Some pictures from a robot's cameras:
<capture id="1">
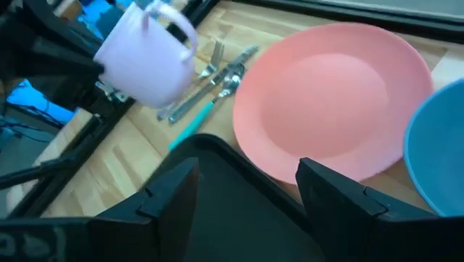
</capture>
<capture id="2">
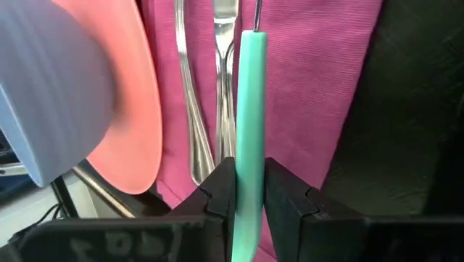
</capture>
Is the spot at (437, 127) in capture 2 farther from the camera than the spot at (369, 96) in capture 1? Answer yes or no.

no

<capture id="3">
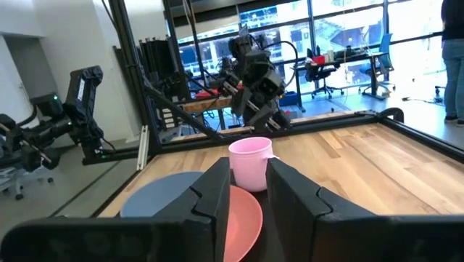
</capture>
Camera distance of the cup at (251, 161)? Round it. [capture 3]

44 centimetres

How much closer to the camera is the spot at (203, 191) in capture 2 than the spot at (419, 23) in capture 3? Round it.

393 centimetres

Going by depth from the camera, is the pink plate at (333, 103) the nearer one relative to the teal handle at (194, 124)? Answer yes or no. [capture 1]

yes

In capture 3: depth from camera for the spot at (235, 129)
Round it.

89 centimetres

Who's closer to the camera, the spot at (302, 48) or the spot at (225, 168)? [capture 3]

the spot at (225, 168)

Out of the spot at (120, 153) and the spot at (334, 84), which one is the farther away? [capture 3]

the spot at (334, 84)

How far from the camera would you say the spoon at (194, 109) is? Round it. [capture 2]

14 centimetres

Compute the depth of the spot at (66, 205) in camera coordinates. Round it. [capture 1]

49 centimetres

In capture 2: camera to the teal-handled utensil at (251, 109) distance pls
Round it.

8 centimetres

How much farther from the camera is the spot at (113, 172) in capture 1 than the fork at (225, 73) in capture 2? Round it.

35 centimetres

